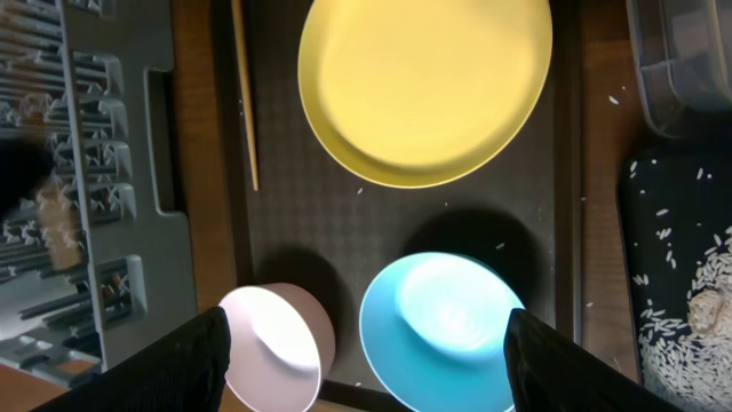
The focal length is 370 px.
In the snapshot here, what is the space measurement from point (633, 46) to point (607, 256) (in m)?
0.130

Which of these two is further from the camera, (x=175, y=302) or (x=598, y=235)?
(x=175, y=302)

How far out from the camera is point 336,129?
30.8 cm

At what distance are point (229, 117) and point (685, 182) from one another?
361 mm

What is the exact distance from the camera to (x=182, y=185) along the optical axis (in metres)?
0.403

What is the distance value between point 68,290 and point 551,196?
0.563 meters

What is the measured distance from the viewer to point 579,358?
0.232ft

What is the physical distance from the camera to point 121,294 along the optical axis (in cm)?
34.9

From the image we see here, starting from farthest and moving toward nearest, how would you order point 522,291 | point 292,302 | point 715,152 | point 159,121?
point 159,121, point 292,302, point 522,291, point 715,152

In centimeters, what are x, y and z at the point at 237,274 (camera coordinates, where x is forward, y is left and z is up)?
(38.1, 12.9, -7.2)

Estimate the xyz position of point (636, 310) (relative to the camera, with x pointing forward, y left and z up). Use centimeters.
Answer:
(23.8, -17.7, -6.9)

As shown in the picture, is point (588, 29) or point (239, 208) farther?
point (239, 208)

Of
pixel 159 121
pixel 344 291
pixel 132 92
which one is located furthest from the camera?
pixel 159 121

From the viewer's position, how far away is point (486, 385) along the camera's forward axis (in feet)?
0.869

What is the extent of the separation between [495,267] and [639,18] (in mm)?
177

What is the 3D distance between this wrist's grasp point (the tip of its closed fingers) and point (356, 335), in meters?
0.249

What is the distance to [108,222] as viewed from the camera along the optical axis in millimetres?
337

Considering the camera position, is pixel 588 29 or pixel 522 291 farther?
pixel 522 291

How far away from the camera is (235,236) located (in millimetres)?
378

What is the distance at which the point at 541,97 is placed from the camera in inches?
9.72

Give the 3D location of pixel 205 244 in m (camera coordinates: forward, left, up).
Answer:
(0.398, 0.169, -0.043)

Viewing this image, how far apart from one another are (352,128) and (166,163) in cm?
21.8

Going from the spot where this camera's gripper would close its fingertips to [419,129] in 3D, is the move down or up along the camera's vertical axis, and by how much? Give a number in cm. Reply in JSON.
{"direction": "up", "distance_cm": 9.1}

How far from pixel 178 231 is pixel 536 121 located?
359mm

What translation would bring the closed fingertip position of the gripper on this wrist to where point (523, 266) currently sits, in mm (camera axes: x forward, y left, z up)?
(169, -115, -9)

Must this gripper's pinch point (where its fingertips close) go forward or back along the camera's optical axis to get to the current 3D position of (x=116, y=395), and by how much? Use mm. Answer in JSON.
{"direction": "back", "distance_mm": 30}

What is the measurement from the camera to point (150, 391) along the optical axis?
74 millimetres
